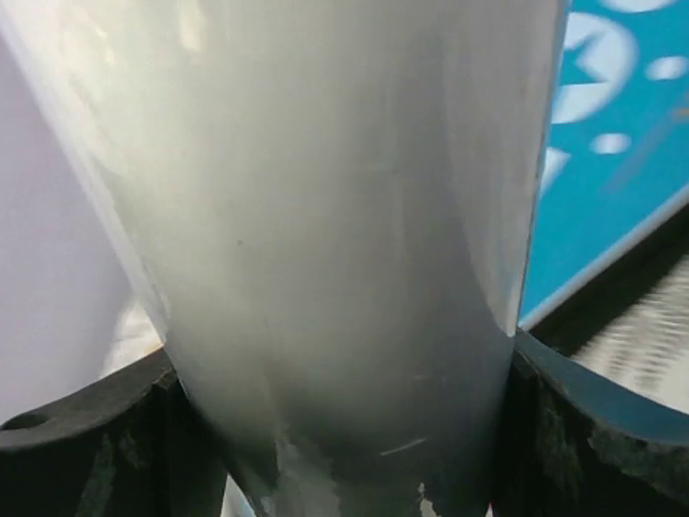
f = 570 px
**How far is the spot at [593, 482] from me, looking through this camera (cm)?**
7.0 centimeters

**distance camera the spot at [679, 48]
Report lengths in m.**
0.374 meters

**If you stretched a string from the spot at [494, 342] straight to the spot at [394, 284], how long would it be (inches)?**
1.1 inches

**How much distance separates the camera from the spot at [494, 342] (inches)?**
3.4 inches

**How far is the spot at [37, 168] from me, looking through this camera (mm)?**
772 millimeters

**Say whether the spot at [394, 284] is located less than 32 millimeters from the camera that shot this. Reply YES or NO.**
NO

